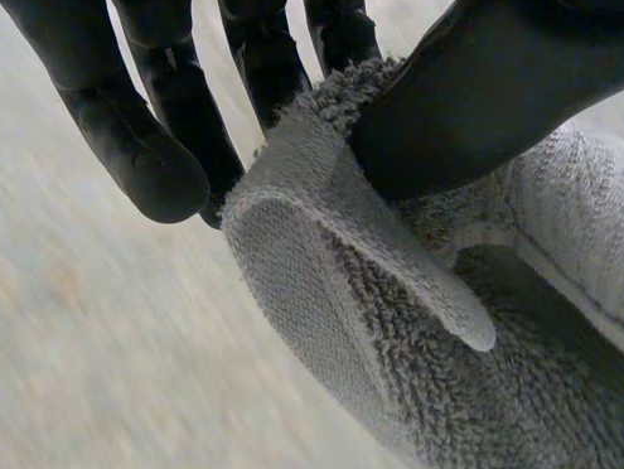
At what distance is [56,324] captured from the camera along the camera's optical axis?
512 millimetres

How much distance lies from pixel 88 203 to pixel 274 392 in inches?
11.57

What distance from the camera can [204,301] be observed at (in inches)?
21.96

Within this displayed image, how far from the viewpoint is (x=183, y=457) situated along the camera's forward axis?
20.62 inches

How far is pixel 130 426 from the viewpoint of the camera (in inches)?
20.28

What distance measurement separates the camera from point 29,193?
52.5 cm

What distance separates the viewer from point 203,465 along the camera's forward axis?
52.8 cm

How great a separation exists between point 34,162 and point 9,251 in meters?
0.099

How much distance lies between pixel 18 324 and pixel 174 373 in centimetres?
16.5

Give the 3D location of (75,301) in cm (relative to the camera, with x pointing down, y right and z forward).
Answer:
(7.1, -25.0, 52.1)

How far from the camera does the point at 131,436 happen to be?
0.514 metres

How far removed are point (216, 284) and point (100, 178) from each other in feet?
0.565

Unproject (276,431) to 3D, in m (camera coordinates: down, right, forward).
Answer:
(0.222, -0.040, 0.556)

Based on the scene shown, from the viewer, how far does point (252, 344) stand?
0.565 metres

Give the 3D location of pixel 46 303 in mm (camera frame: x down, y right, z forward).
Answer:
(71, -276, 513)

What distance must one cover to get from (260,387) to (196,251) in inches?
6.70

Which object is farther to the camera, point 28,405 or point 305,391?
point 305,391

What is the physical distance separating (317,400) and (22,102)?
0.464m

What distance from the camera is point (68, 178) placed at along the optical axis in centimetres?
53.5
